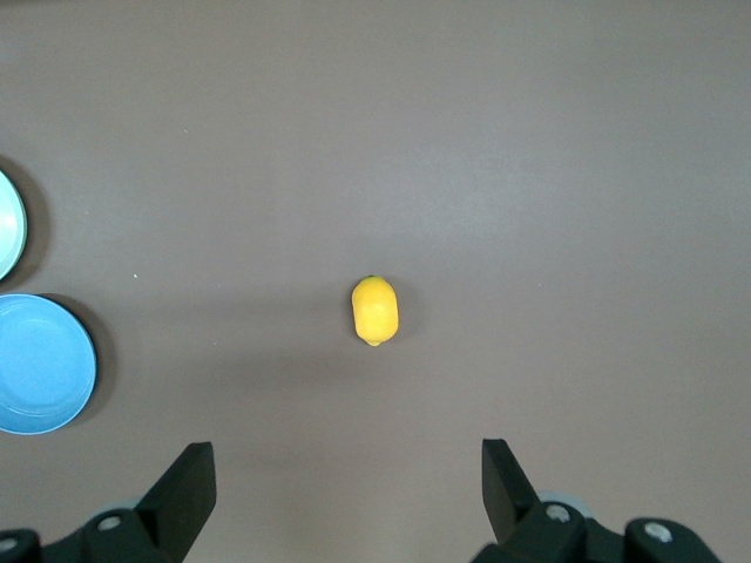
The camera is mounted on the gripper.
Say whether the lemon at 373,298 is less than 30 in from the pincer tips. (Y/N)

Y

